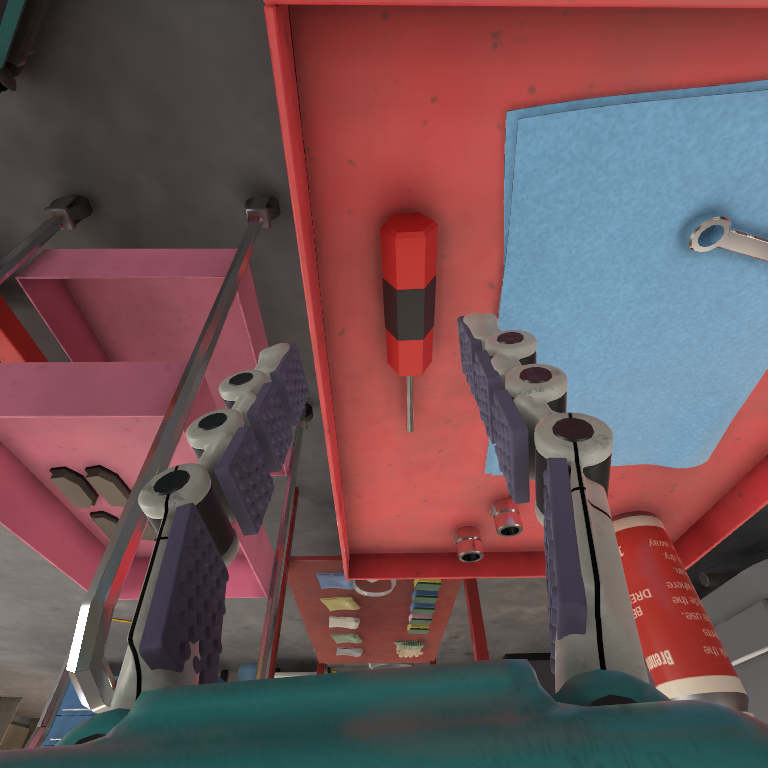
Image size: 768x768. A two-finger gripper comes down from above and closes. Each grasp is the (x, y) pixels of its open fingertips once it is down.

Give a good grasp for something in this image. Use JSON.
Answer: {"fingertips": [[365, 295], [452, 293]]}

